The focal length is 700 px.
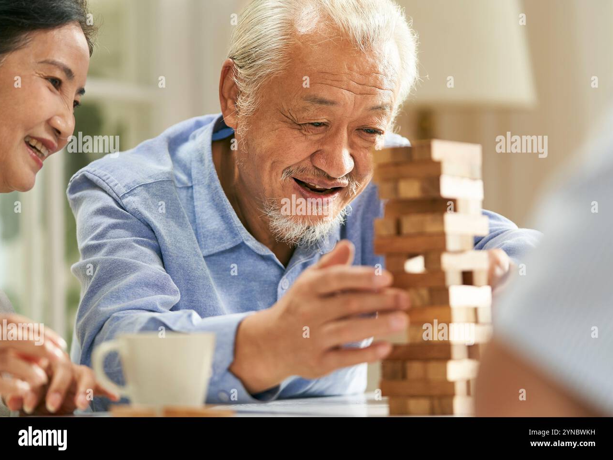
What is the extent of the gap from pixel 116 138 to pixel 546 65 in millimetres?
1406

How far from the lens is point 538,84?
7.62 feet

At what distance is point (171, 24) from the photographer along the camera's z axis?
224 cm

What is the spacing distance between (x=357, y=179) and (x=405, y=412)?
512 mm

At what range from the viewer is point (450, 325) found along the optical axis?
610 millimetres

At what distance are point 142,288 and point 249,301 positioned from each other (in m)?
0.27

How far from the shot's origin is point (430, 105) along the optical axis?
2.15 m

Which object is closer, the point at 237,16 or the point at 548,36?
the point at 237,16

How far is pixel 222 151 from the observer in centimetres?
127

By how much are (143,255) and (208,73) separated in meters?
1.39

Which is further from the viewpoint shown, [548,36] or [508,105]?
[548,36]

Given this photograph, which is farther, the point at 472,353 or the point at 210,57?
the point at 210,57

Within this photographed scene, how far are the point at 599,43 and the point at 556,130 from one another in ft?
0.99

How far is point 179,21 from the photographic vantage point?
7.38ft

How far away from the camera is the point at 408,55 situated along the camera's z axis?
3.73 ft

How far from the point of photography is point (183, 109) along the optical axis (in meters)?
2.24

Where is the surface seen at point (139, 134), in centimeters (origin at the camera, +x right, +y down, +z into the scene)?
(-53, -30, 223)

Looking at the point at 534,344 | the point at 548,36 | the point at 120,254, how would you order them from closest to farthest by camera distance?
the point at 534,344 → the point at 120,254 → the point at 548,36

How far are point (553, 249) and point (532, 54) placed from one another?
2215mm

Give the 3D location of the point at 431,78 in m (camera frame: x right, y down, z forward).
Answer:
(0.32, -0.38, 1.76)

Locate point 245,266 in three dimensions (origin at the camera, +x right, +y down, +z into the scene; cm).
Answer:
(-10, 6, 112)

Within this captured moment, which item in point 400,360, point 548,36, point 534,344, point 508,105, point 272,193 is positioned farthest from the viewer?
point 548,36
